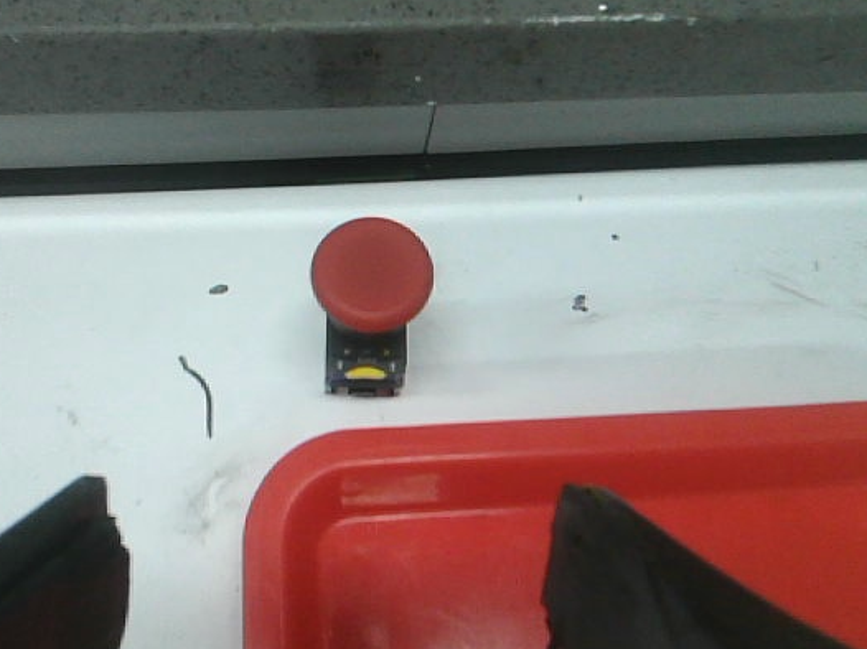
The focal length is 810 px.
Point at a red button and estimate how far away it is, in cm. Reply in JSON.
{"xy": [371, 266], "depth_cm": 25.1}
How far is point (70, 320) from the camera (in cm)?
32.1
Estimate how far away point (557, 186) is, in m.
0.354
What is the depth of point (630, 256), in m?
0.340
